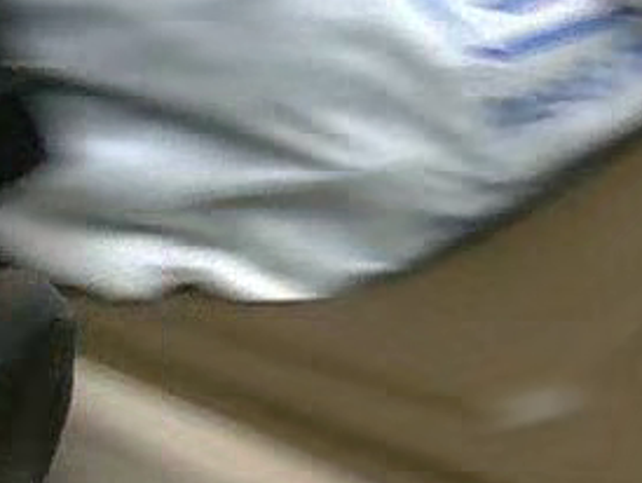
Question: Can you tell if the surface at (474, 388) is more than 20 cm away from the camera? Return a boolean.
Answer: true

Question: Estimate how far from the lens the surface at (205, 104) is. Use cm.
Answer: about 31.5 cm

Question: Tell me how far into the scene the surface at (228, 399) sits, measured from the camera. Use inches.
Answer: about 10.6 in

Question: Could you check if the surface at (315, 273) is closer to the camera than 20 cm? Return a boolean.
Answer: false

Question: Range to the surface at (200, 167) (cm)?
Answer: about 32.6 cm

